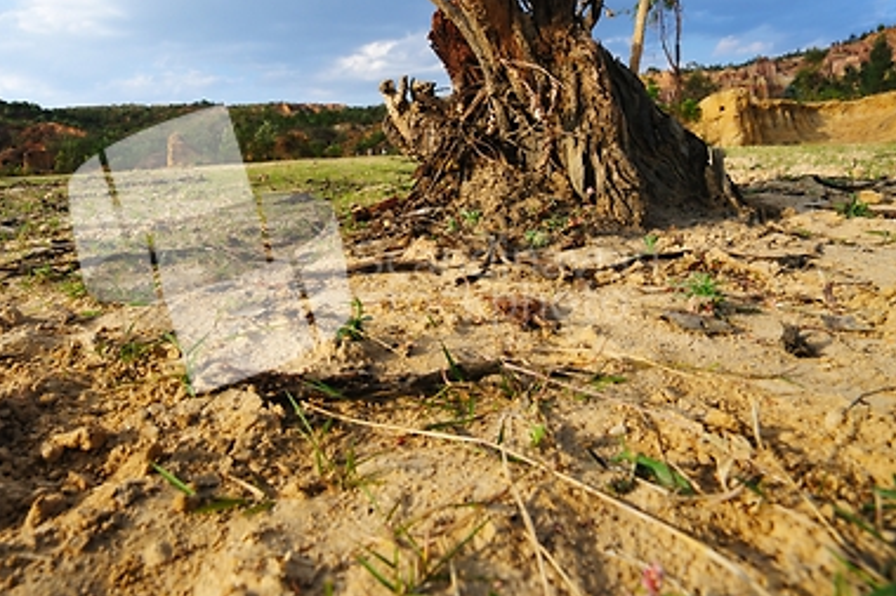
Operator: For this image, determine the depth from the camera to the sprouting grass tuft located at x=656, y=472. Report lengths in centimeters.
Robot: Around 55 cm.
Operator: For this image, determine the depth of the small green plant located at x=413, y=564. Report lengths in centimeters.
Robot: Around 47 cm.
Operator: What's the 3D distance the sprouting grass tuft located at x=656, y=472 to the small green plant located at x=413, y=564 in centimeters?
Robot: Around 22 cm.
